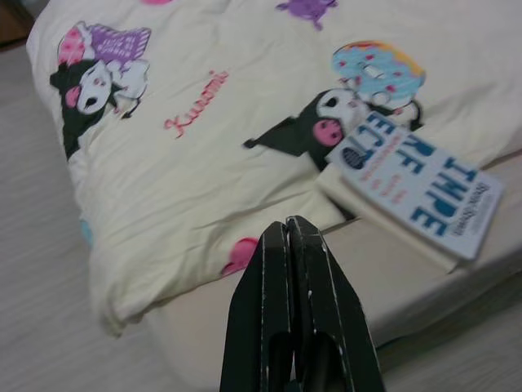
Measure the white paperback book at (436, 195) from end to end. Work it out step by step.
Actual span ≈ 19.9 cm
Edges: (341, 142), (488, 224)
Apparent span = sqrt((488 - 341)^2 + (224 - 142)^2) = 168 px
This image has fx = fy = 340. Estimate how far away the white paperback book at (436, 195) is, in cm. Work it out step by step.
Distance = focal length * actual span / apparent span = 340 * 19.9 / 168 = 40.3 cm
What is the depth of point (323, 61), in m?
0.529
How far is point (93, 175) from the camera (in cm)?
51.3
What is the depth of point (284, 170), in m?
0.446
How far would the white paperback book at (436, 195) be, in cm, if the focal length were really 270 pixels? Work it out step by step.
Distance = focal length * actual span / apparent span = 270 * 19.9 / 168 = 32.0 cm
